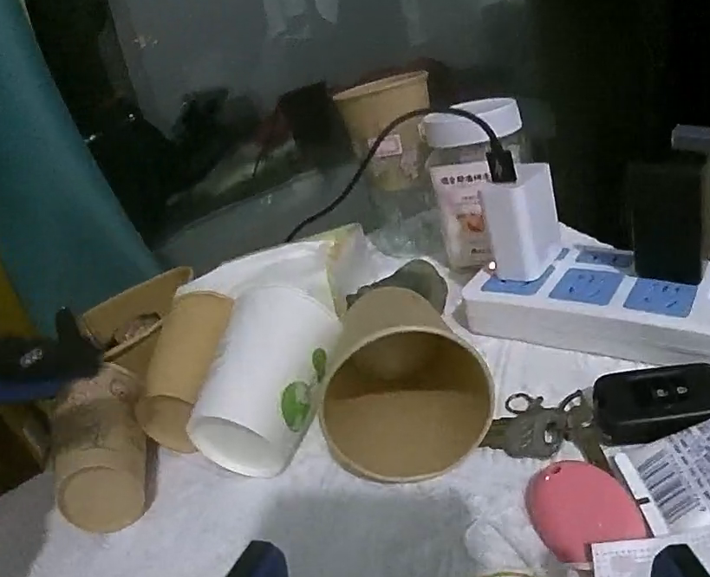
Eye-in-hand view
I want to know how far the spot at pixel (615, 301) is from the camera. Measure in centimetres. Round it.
25

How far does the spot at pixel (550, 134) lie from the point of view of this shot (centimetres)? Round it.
93

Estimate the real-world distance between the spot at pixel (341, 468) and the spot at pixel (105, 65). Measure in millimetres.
670

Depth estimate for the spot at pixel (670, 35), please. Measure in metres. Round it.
0.63

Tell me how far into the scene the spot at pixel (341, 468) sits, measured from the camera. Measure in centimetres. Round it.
25

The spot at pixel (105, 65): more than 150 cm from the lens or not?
No.

